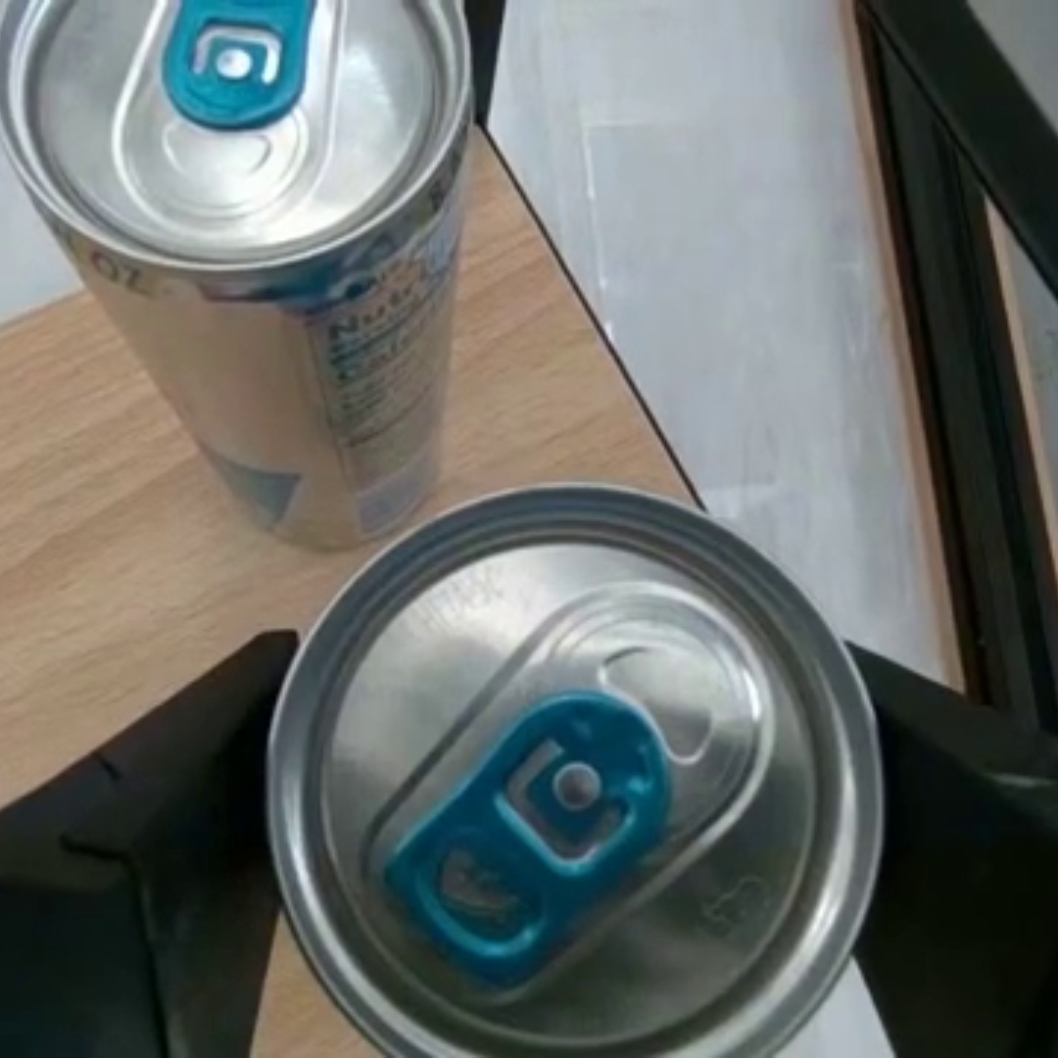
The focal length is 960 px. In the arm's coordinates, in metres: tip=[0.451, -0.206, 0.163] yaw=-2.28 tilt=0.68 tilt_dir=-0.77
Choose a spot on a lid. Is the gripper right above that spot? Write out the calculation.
Lid: pixel (224, 121)
Going straight down, the gripper lands at: (540, 688)
Error right in the picture ≈ -0.037 m
Error up in the picture ≈ 0.058 m
Picture right, in the arm's axes = (cos(yaw), sin(yaw)) = (cos(-2.28), sin(-2.28)) = (-0.651, -0.759)
Picture up, in the arm's axes = (-sin(yaw), cos(yaw)) = (0.759, -0.651)
Move = error right × picture right + error up × picture up = -0.037 × (-0.651, -0.759) + 0.058 × (0.759, -0.651) = (0.068, -0.010) m
Target = tip + move = (0.451, -0.206) + (0.068, -0.010) = (0.519, -0.216) m
Distance to move = √(0.068² + (-0.010)²) = 0.069 m
Lined up (within 0.02 m)? 0.069 ≥ 0.02, so no
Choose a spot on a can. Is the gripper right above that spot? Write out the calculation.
Can: pixel (577, 753)
Going straight down, the gripper lands at: (540, 688)
Error right in the picture ≈ -0.001 m
Error up in the picture ≈ -0.010 m
Picture right, in the arm's axes = (cos(yaw), sin(yaw)) = (cos(-2.28), sin(-2.28)) = (-0.651, -0.759)
Picture up, in the arm's axes = (-sin(yaw), cos(yaw)) = (0.759, -0.651)
Move = error right × picture right + error up × picture up = -0.001 × (-0.651, -0.759) + (-0.010) × (0.759, -0.651) = (-0.007, 0.007) m
Target = tip + move = (0.451, -0.206) + (-0.007, 0.007) = (0.444, -0.199) m
Distance to move = √((-0.007)² + 0.007²) = 0.010 m
Lined up (within 0.02 m)? 0.010 < 0.02, so yes
